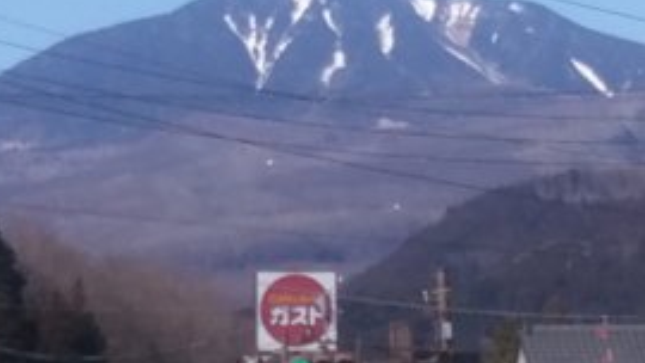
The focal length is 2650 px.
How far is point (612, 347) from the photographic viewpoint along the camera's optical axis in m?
49.9

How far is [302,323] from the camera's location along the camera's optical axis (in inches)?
1922

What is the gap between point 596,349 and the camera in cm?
4964

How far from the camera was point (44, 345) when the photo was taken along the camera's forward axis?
227 ft

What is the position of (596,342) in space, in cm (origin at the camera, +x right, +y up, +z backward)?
(516, -304, -4995)

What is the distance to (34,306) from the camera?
73475 millimetres

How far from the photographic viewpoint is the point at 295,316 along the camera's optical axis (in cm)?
4921

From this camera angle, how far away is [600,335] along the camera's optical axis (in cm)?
5013

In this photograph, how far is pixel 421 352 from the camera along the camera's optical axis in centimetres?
5333

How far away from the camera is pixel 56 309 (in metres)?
72.2

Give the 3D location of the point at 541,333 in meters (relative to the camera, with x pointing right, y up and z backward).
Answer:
(4.21, -2.92, -51.09)

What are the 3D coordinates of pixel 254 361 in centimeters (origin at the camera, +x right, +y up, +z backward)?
(-145, -385, -5671)
